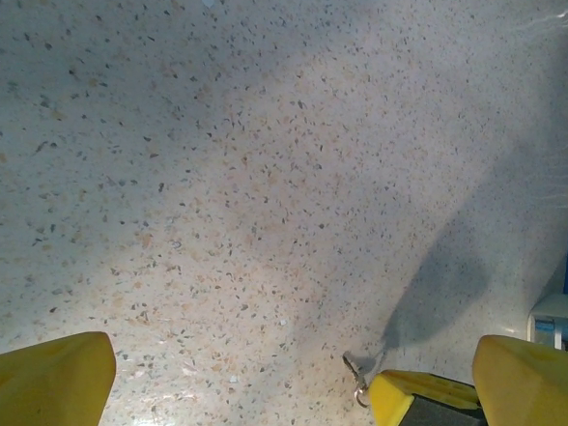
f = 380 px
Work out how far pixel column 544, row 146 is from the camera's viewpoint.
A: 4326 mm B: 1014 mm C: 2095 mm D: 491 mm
D: 491 mm

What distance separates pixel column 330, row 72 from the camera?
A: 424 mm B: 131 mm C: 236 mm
C: 236 mm

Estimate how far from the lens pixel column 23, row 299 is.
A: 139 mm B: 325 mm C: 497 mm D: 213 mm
A: 139 mm

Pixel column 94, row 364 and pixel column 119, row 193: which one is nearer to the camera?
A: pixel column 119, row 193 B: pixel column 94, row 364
B: pixel column 94, row 364

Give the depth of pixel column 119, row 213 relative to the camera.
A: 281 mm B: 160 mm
B: 160 mm

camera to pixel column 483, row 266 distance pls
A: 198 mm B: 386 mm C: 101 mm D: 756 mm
B: 386 mm

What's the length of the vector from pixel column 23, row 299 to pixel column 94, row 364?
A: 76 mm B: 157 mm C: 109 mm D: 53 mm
A: 76 mm

